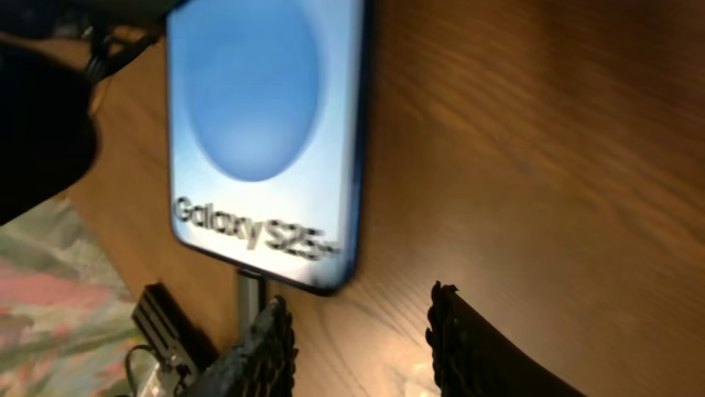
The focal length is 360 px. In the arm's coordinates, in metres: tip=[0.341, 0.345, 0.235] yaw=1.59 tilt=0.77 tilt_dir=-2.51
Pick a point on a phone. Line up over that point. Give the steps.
Phone: pixel (270, 185)
Where the gripper would land: (488, 281)
Gap right in the picture ≈ -0.018 m
Gap up in the picture ≈ 0.038 m
Picture right, in the arm's axes = (cos(yaw), sin(yaw)) = (cos(1.59), sin(1.59)) = (-0.019, 1.000)
Picture up, in the arm's axes = (-sin(yaw), cos(yaw)) = (-1.000, -0.019)
Move = gap right × picture right + gap up × picture up = -0.018 × (-0.019, 1.000) + 0.038 × (-1.000, -0.019) = (-0.038, -0.019) m
New position = tip + move = (0.341, 0.345) + (-0.038, -0.019) = (0.303, 0.326) m
Length of the move = √((-0.038)² + (-0.019)²) = 0.042 m
Already lined up (within 0.02 m)? 0.042 ≥ 0.02, so no
